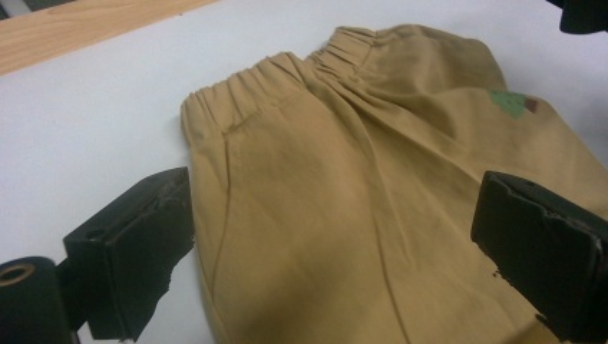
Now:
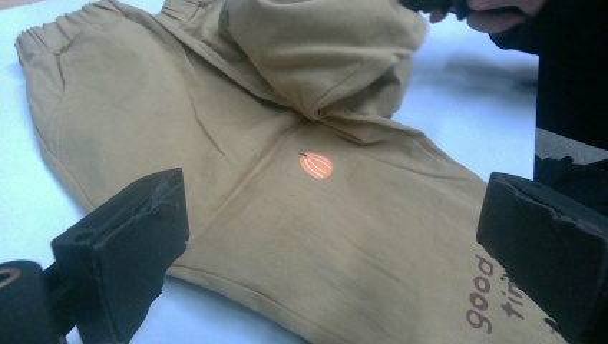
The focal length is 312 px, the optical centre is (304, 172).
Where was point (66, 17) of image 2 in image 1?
[240, 79]
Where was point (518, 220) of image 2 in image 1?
on the gripper
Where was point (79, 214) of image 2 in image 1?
out of view
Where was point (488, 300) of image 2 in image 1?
out of view
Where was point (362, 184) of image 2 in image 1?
out of view
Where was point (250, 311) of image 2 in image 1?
out of view
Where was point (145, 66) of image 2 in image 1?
[326, 172]
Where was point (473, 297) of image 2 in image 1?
out of view
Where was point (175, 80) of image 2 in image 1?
[358, 195]
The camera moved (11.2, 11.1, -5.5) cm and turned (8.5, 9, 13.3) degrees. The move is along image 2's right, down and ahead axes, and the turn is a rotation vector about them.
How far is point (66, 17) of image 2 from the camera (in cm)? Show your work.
In image 1: (240, 79)
Lens distortion: small
Corrected for the turn = (240, 79) rotated by (-8.5, -9, -13.3) degrees = (175, 147)
Disparity in y = 147 - 17 = 130 px
Pixels from centre = 147 - 172 = -25 px
Depth = (focal length * move down - pixels from centre * move ahead) / disparity = (312 * 11.1 - (-25) * (-5.5)) / 130 = (3463.2 - 137.5) / 130 = 3325.7 / 130 = 25.6 cm
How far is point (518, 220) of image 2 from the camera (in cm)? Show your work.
In image 1: it moves with the camera, so can't triangulate
Depth: about 7.5 cm
